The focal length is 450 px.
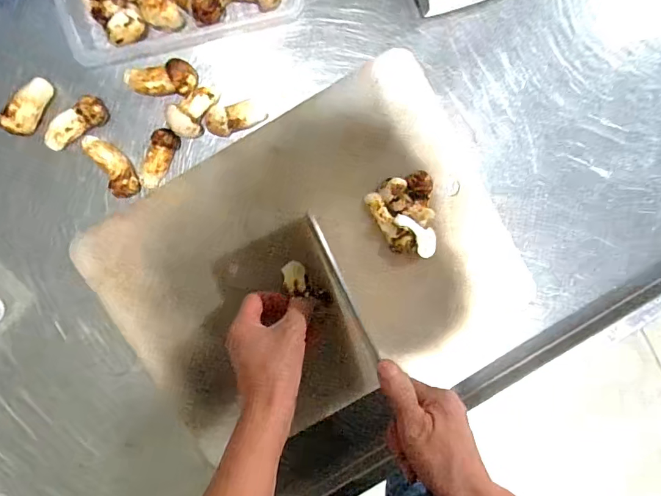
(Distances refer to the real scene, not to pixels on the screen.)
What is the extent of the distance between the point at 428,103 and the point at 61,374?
0.47m

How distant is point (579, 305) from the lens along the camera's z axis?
46.9 cm

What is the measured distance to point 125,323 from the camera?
45.5 centimetres

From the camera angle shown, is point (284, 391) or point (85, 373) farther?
point (85, 373)

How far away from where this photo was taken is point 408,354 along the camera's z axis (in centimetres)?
46.7

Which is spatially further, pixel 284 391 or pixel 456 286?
pixel 456 286

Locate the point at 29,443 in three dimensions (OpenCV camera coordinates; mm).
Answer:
(-326, 211, 488)

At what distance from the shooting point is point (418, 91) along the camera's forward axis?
44.5cm

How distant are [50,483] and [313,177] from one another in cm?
43.3

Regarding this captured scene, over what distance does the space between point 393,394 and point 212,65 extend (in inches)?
13.51

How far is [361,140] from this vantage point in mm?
430

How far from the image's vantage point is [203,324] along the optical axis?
460 millimetres

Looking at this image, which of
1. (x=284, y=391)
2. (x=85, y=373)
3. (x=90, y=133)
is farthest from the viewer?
(x=85, y=373)

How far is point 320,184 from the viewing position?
1.431 feet

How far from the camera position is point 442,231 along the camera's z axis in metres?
0.45

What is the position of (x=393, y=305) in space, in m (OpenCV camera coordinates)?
(0.065, 0.059, 0.463)

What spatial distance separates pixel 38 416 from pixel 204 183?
0.31m

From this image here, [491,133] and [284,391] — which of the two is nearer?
[284,391]

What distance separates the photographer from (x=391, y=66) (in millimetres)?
433

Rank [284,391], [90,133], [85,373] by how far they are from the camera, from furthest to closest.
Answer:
[85,373] > [90,133] > [284,391]

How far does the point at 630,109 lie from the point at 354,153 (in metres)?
0.28

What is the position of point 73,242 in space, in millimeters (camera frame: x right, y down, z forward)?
(-250, -6, 439)

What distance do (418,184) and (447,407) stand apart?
0.20 m
